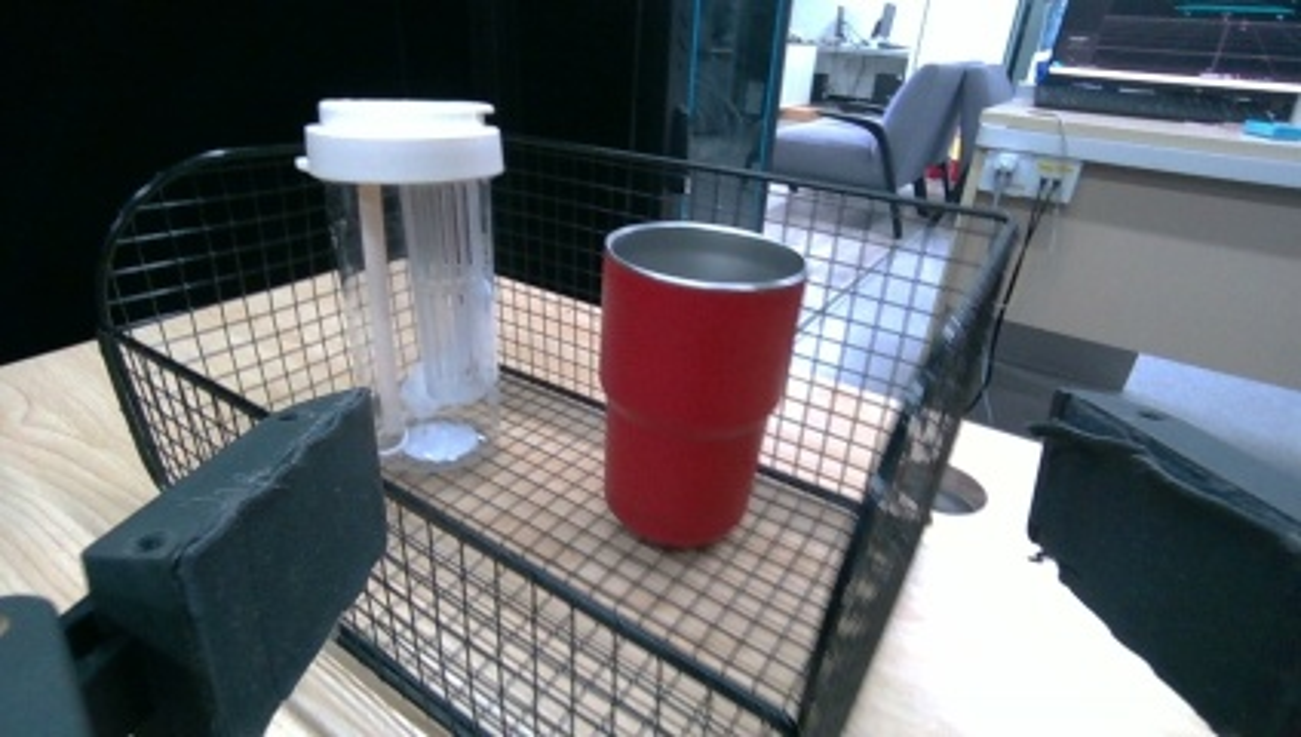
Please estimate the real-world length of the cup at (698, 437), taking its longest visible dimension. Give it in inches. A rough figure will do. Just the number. 6
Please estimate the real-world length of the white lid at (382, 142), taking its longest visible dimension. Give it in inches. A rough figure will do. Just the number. 3
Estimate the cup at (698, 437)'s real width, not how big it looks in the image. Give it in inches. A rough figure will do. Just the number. 3
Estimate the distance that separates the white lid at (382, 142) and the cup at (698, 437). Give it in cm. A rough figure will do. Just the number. 18
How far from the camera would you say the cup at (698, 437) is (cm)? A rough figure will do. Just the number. 27
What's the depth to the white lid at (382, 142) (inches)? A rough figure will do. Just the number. 11
